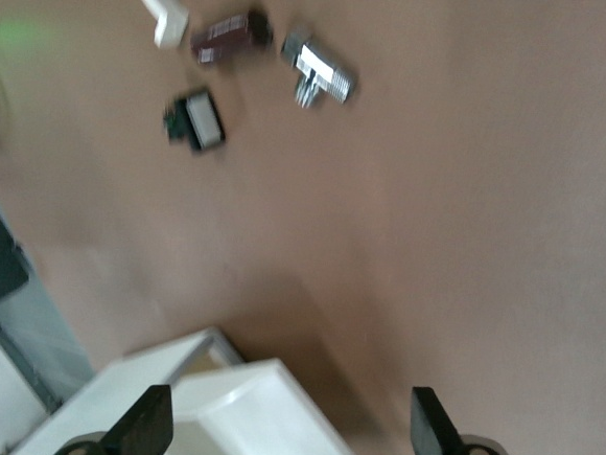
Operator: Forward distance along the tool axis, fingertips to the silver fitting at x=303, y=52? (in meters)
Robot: Roughly 0.137 m.
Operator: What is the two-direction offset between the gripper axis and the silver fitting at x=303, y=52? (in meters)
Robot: Right 0.001 m, up 0.194 m.
